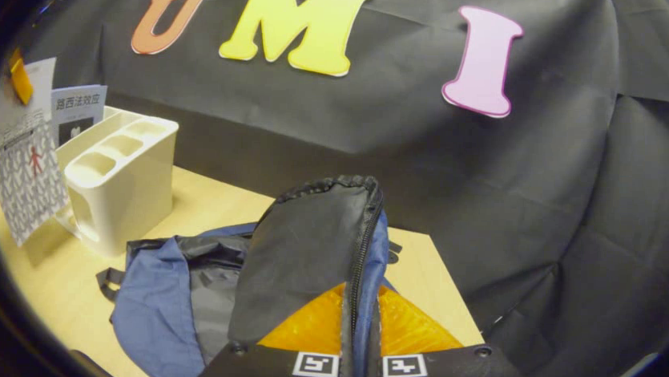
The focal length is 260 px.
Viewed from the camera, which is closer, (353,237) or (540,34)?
(353,237)

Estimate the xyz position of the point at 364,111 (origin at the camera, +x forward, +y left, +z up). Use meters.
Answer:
(0.547, -0.064, 0.191)

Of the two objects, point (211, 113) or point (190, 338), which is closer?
point (190, 338)

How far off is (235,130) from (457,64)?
1.794 feet

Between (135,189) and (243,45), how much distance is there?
487 millimetres

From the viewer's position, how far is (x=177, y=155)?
68.3 cm

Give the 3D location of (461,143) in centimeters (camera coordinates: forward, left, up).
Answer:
(52.2, -27.7, 11.3)

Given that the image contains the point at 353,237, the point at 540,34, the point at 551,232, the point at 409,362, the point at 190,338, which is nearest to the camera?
the point at 409,362

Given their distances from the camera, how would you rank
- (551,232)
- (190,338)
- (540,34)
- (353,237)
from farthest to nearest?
(551,232), (540,34), (190,338), (353,237)

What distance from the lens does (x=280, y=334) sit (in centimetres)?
8.6

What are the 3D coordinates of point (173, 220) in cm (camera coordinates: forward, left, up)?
(45.6, 32.7, -7.0)

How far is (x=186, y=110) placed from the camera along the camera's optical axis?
0.63 meters

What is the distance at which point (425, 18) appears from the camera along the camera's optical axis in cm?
45.8

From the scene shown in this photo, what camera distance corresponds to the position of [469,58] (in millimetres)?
444

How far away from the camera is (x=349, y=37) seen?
1.666ft

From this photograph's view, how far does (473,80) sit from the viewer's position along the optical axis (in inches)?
17.92

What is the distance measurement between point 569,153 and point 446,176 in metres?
0.33

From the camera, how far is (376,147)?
566 mm

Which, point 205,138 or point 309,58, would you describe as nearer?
point 309,58

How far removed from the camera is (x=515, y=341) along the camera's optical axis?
526 millimetres

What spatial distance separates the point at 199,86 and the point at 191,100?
5.2cm

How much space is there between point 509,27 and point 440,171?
0.44m

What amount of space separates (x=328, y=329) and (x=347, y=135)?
1.699 feet
